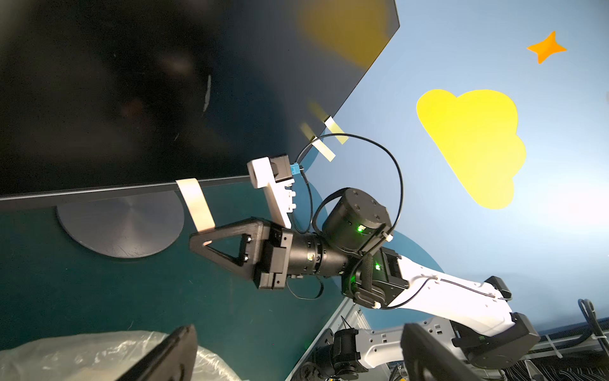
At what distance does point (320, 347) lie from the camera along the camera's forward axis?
0.574 meters

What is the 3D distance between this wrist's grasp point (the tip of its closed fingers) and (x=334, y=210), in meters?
0.181

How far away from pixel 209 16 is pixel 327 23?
152 millimetres

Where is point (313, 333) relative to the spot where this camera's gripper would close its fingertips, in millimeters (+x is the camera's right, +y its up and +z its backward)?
(38, -284, -509)

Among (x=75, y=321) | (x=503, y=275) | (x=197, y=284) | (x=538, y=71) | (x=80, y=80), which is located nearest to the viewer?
(x=80, y=80)

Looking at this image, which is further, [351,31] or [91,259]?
[91,259]

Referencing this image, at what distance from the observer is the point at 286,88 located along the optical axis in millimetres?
302

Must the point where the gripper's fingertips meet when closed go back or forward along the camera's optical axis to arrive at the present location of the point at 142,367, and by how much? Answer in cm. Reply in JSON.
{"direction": "back", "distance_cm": 3.2}

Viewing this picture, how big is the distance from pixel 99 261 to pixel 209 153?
0.259 meters

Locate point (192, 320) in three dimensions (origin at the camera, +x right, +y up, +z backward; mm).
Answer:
(-205, -202, -407)

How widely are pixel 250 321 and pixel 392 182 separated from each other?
1.836ft

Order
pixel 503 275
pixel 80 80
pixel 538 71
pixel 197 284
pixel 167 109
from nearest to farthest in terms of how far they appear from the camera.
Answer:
pixel 80 80
pixel 167 109
pixel 197 284
pixel 538 71
pixel 503 275

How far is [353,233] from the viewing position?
25.1cm

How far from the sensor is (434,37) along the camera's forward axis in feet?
1.884

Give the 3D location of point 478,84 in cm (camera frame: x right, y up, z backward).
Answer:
(45.7, 29.2, -54.3)

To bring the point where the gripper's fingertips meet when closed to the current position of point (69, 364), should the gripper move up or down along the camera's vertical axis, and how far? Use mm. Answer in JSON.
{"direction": "down", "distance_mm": 32}

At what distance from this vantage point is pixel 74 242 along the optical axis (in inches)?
13.38

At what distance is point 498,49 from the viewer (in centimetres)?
51.4

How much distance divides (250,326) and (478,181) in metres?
0.684

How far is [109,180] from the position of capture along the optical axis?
230 mm

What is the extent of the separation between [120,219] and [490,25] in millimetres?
905

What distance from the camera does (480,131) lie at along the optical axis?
0.557 m

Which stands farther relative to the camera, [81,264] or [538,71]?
[538,71]

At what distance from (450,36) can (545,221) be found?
49.7 cm

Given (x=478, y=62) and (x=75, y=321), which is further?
(x=478, y=62)

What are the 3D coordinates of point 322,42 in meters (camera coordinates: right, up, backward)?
(0.030, 0.203, -0.281)

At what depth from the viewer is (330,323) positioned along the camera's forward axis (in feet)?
2.194
